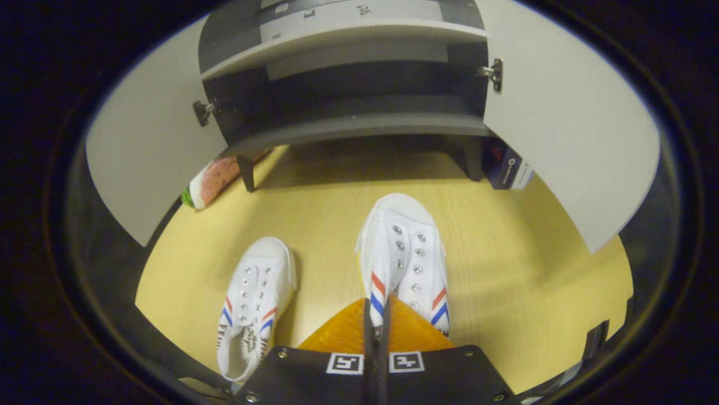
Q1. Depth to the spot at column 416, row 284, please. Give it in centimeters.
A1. 14.1

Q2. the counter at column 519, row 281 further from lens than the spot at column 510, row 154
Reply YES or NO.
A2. NO.

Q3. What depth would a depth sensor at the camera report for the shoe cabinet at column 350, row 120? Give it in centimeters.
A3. 34.0

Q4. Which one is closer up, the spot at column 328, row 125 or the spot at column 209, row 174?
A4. spot at column 328, row 125

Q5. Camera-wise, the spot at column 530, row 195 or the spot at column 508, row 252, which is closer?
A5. spot at column 508, row 252

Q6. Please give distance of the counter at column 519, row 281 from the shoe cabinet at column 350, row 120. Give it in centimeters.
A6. 39.9

